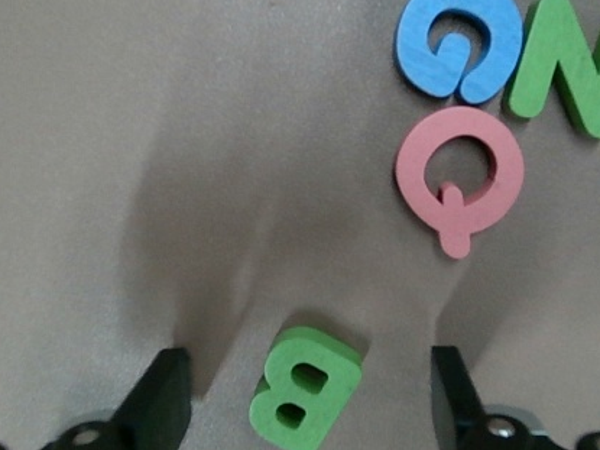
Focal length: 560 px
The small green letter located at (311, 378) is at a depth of 15.2 centimeters.
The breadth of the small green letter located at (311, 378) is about 2.3 centimeters.
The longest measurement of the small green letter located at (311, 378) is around 3.3 centimeters.
